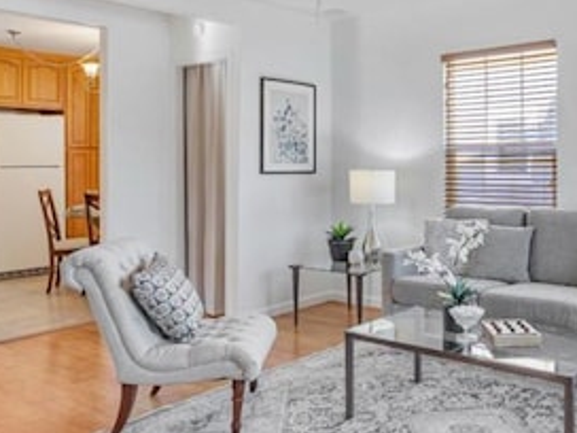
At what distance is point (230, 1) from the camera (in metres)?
4.95

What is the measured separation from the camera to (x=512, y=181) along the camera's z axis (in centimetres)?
465

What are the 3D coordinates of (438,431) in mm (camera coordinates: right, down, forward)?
(693, 980, 2943)

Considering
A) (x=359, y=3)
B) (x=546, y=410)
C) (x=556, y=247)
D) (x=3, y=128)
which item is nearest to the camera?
(x=546, y=410)

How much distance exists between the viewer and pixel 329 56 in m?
5.74

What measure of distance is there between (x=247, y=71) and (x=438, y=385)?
282 cm

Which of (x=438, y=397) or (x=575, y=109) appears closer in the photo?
(x=438, y=397)

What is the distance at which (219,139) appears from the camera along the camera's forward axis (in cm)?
539

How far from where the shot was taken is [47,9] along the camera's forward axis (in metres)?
4.81

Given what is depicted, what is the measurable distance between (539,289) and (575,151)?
1.12 m

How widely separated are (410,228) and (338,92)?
141 centimetres

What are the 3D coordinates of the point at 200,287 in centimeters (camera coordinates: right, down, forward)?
(-70, 58, 568)

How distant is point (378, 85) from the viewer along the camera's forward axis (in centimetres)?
542

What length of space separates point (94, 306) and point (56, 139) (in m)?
4.94

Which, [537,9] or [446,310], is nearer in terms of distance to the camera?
[446,310]

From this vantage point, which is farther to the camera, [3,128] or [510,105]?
[3,128]

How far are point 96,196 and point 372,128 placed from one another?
2.94 meters

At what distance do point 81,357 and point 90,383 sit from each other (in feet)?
1.85

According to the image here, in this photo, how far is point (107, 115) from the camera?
5207 mm

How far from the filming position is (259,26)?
5.15m

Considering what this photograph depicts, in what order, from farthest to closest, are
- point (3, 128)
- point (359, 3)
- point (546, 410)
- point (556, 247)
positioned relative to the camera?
point (3, 128) > point (359, 3) > point (556, 247) > point (546, 410)

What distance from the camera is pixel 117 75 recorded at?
206 inches

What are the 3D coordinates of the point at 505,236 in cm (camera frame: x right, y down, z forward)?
(148, 14, 422)
